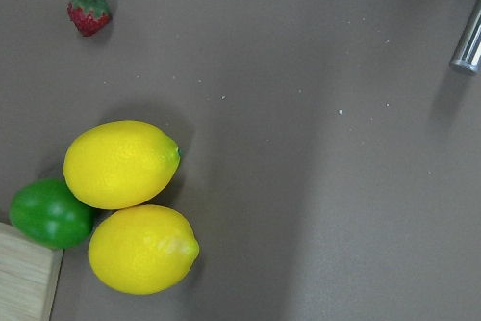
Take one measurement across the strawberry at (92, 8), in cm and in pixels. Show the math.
Actual span ≈ 3.0 cm
Edge pixels: (73, 22), (104, 0)
Span in the image = sqrt((104 - 73)^2 + (22 - 0)^2) = 38 px
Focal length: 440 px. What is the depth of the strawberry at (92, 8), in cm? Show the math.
Distance = focal length * actual span / span in the image = 440 * 3.0 / 38 = 34.7 cm
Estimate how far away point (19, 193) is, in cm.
35.6
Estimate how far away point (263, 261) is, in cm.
36.8
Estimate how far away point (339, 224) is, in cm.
35.8
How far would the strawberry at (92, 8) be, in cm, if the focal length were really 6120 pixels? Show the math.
Distance = focal length * actual span / span in the image = 6120 * 3.0 / 38 = 483.2 cm
